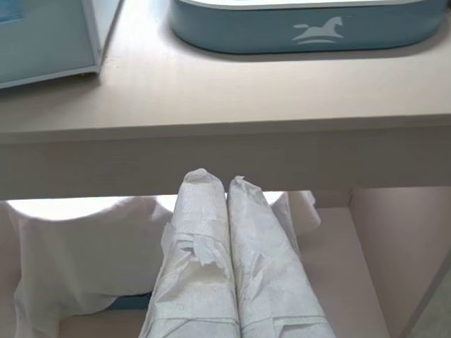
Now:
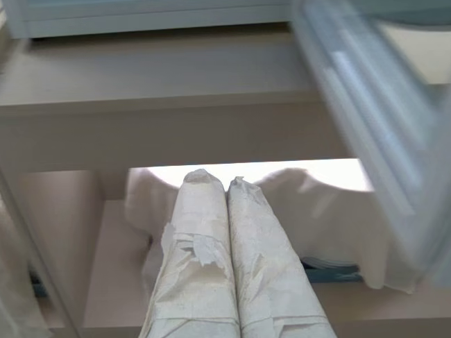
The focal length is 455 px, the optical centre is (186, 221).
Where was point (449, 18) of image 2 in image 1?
[253, 48]
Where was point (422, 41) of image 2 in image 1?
[216, 73]
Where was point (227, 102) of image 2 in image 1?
out of view
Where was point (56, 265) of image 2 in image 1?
out of view
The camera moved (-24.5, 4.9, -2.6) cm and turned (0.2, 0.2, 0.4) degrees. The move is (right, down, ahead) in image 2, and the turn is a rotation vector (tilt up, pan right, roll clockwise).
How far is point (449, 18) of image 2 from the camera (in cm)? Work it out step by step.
In image 1: (253, 48)
Lens distortion: small
Without the rotation = (253, 48) rotated by (-0.2, -0.2, -0.4) degrees = (250, 49)
Parallax in x = 250 − 449 = -199 px
Pixels from centre = 250 − 186 = 64 px
Depth = (focal length × move right − pixels from centre × move ahead) / parallax = (455 × (-24.5) − 64 × (-2.6)) / (-199) = (-11147.5 − (-166.4)) / (-199) = -10981.1 / (-199) = 55.2 cm
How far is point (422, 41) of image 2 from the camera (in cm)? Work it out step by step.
In image 1: (216, 73)
Lens distortion: small
Without the rotation = (216, 73) rotated by (-0.2, -0.2, -0.4) degrees = (213, 75)
Parallax in x = 213 − 422 = -209 px
Pixels from centre = 213 − 186 = 27 px
Depth = (focal length × move right − pixels from centre × move ahead) / parallax = (455 × (-24.5) − 27 × (-2.6)) / (-209) = (-11147.5 − (-70.2)) / (-209) = -11077.3 / (-209) = 53.0 cm
